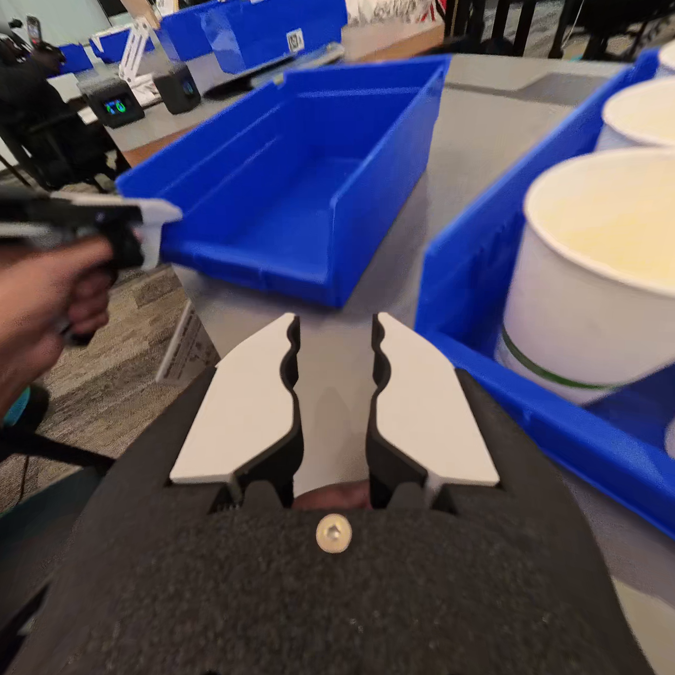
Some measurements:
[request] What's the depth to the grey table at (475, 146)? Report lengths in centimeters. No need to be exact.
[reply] 38 centimeters
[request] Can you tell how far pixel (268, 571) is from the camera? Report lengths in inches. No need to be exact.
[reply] 2 inches
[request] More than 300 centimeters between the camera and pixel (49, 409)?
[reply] nope
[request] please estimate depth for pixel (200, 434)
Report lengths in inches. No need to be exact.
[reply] 3 inches
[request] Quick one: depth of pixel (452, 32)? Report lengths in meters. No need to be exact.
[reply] 1.04 meters
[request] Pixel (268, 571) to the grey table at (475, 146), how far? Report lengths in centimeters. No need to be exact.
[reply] 49 centimeters
